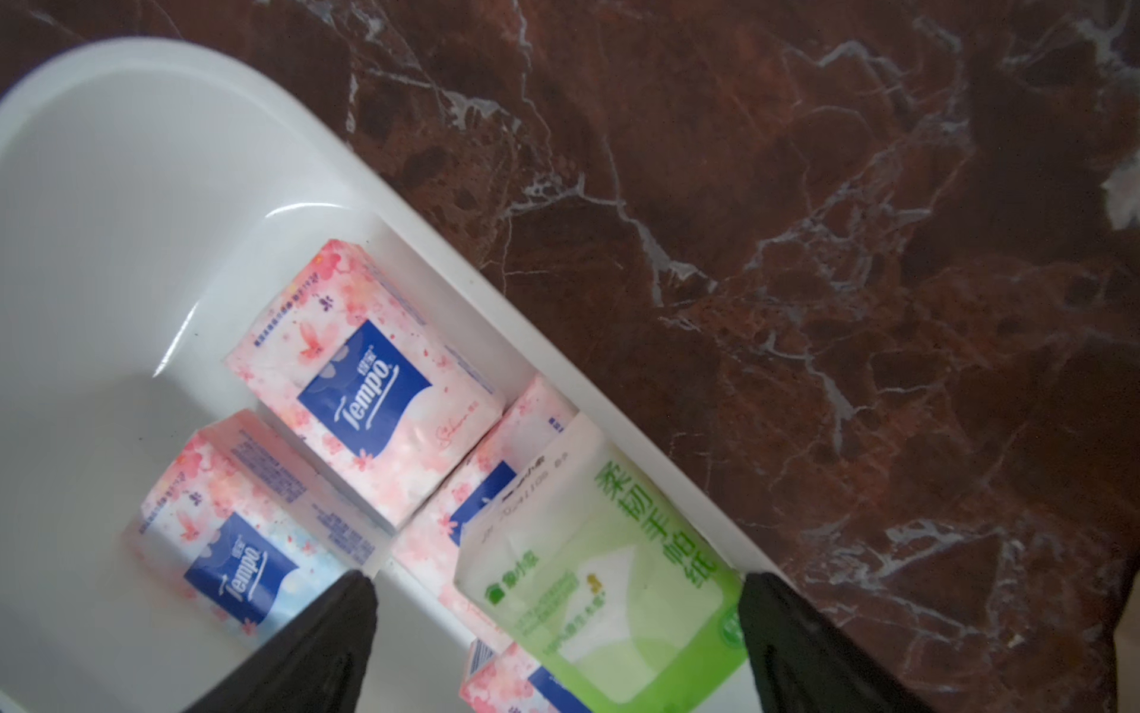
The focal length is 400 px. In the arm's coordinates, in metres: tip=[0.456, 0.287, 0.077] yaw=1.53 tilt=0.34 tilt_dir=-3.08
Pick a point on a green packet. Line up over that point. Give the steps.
Green packet: at (588, 568)
Going straight down, the gripper lands at: (559, 573)
Offset right in the picture: about 0.007 m
Offset up in the picture: about 0.001 m
Picture right, in the arm's axes = (cos(yaw), sin(yaw)) = (cos(1.53), sin(1.53)) = (0.041, 0.999)
Picture up, in the arm's axes = (-sin(yaw), cos(yaw)) = (-0.999, 0.041)
Move = offset right * picture right + offset up * picture up = 0.007 * (0.041, 0.999) + 0.001 * (-0.999, 0.041) = (-0.001, 0.007) m
Goal = tip + move = (0.456, 0.287) + (-0.001, 0.007) = (0.455, 0.294) m
Length of the move = sqrt((-0.001)^2 + 0.007^2) = 0.007 m
Lined up before moving (within 0.02 m)? 0.007 < 0.02, so yes
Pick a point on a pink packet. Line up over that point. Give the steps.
Pink packet: at (342, 357)
Going straight down, the gripper lands at: (559, 573)
Offset right in the picture: about -0.068 m
Offset up in the picture: about 0.046 m
Picture right, in the arm's axes = (cos(yaw), sin(yaw)) = (cos(1.53), sin(1.53)) = (0.041, 0.999)
Picture up, in the arm's axes = (-sin(yaw), cos(yaw)) = (-0.999, 0.041)
Move = offset right * picture right + offset up * picture up = -0.068 * (0.041, 0.999) + 0.046 * (-0.999, 0.041) = (-0.049, -0.066) m
Goal = tip + move = (0.456, 0.287) + (-0.049, -0.066) = (0.407, 0.221) m
Length of the move = sqrt((-0.049)^2 + (-0.066)^2) = 0.082 m
Lined up before moving (within 0.02 m)? 0.082 >= 0.02, so no
